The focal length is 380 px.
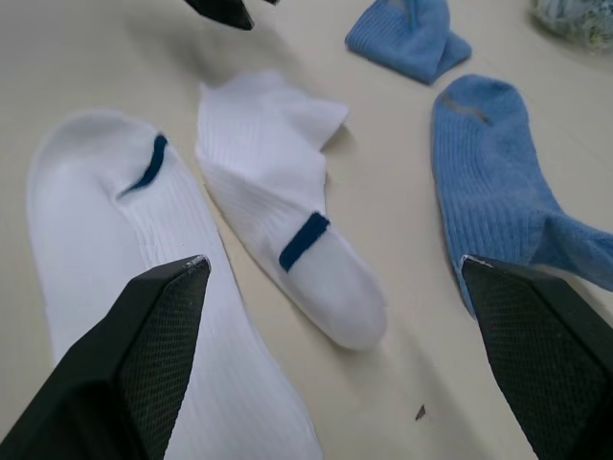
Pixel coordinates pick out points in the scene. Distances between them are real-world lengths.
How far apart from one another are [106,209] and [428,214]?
0.544 ft

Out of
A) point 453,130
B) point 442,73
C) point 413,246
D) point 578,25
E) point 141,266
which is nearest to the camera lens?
point 141,266

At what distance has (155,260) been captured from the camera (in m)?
0.165

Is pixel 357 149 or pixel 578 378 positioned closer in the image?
pixel 578 378

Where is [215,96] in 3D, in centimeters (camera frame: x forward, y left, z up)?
(23.3, 5.8, 8.2)

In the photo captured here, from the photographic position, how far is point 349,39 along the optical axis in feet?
0.963

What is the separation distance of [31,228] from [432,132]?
23.1 centimetres

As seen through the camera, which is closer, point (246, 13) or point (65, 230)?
point (65, 230)

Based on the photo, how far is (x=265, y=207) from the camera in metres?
0.170

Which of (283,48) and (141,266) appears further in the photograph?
(283,48)

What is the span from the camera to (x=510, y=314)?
80 millimetres

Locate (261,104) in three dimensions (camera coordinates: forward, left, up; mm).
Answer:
(236, 29, 78)

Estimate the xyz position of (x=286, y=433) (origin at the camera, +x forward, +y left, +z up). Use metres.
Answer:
(0.136, 0.007, -0.075)

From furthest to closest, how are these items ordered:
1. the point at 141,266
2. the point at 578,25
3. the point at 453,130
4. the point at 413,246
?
the point at 578,25
the point at 453,130
the point at 413,246
the point at 141,266

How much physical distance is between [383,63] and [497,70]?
0.107 m

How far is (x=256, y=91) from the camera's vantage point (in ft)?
0.796

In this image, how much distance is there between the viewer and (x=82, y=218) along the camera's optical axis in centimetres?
17.0

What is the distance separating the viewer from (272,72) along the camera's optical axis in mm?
258

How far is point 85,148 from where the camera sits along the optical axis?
0.631 feet

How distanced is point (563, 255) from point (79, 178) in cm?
23.7

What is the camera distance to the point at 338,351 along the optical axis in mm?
158

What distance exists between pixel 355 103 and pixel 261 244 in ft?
0.449

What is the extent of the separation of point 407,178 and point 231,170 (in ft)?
0.339
